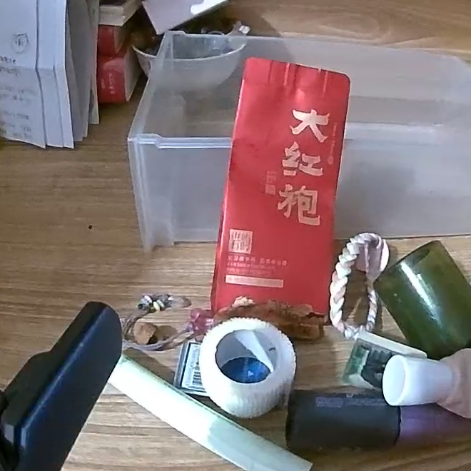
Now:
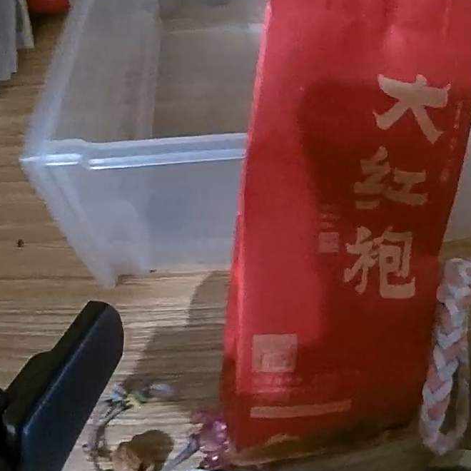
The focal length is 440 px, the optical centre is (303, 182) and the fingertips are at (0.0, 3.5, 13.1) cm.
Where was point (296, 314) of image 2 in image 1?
[252, 222]
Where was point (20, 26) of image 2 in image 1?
[91, 108]
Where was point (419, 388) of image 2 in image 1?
[328, 286]
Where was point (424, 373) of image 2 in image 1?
[330, 276]
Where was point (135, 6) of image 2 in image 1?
[171, 104]
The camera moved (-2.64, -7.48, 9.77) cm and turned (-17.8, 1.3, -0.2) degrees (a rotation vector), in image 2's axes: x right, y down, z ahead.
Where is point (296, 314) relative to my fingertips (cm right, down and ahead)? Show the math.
In image 1: (252, 222)
Lens distortion: small
Corrected for the turn = (252, 222) rotated by (17.8, -1.3, 0.2) degrees = (241, 83)
Disparity in y = 83 − 314 = -231 px
Pixels from centre = 83 − 182 = -99 px
Depth = (focal length × move down − pixels from centre × move ahead) / disparity = (440 × (-7.48) − (-99) × 9.77) / (-231) = (-3291.2 − (-967.23)) / (-231) = -2323.97 / (-231) = 10.1 cm
Right of the camera = (x − centre x) × depth / focal length = (296 − 303) × 10.1 / 440 = -0.2 cm
Down from the camera = (y − centre y) × depth / focal length = (314 − 182) × 10.1 / 440 = 3.0 cm
Offset = (right, down, depth) − fingertips = (-0.2, 3.0, 10.1) − (0.0, 3.5, 13.1) = (-0.2, -0.5, -3.0) cm
Between the fingers? maybe
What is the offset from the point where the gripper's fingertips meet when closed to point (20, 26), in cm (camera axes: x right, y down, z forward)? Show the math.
In image 1: (91, 108)
Lens distortion: too large to triangulate
Depth by eye ≈ 19.9 cm
Right of the camera ≈ -16.0 cm
Down from the camera ≈ -8.8 cm
Offset = (right, down, depth) − fingertips = (-16.0, -8.8, 19.9) − (0.0, 3.5, 13.1) = (-16.0, -12.3, 6.8) cm
Between the fingers? no
